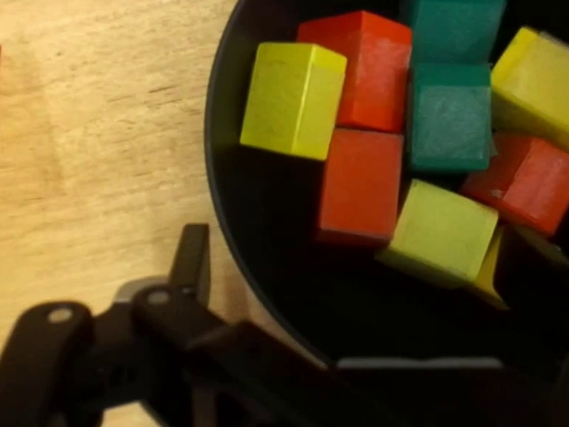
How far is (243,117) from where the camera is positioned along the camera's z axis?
19.2cm

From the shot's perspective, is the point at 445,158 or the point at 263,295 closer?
the point at 263,295

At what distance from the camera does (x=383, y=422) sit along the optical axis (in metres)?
0.073

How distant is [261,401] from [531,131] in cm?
16.2

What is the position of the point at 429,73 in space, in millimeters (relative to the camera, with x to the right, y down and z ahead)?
(51, -49, 188)

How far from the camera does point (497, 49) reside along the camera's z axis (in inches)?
8.65

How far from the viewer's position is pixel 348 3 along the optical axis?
0.212 metres

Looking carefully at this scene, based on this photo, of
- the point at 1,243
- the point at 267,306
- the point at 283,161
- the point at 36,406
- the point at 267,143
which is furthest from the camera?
the point at 1,243

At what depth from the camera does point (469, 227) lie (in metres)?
0.196

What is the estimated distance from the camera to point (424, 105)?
187 mm

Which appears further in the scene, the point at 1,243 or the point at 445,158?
the point at 1,243

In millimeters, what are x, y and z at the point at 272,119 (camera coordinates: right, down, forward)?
(-4, -32, 182)

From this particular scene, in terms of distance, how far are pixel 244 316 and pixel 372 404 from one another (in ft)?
0.511

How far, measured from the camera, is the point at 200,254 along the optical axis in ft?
0.444

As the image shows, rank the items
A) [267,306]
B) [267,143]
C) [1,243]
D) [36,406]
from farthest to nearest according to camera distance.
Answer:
[1,243] > [267,143] > [267,306] > [36,406]

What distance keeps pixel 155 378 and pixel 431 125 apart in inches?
4.94

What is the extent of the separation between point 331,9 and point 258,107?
0.056 m

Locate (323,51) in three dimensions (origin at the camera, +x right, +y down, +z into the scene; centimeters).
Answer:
(1.3, -5.4, 17.6)

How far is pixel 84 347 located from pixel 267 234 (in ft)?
0.324

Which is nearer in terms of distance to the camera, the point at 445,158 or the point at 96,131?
the point at 445,158

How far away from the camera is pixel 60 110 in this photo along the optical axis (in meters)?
0.229

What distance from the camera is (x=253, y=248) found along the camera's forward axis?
0.177 m
